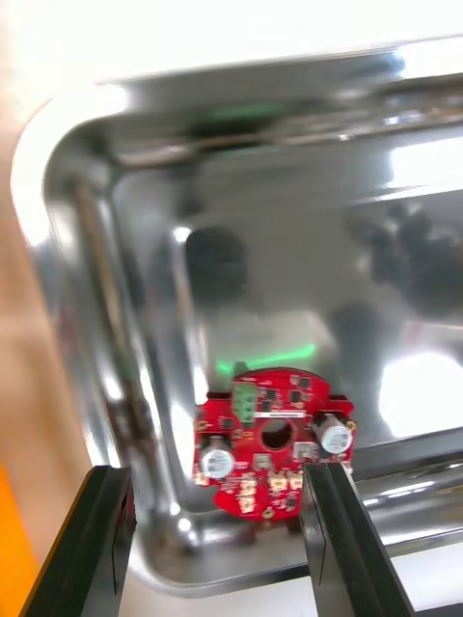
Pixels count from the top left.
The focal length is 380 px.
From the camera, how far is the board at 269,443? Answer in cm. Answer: 21.2
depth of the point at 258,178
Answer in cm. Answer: 17.4
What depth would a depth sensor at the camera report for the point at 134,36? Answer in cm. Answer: 15.3
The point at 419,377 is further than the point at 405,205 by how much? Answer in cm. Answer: 3.3
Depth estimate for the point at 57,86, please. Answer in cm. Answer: 15.5
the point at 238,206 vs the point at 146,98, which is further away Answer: point at 238,206
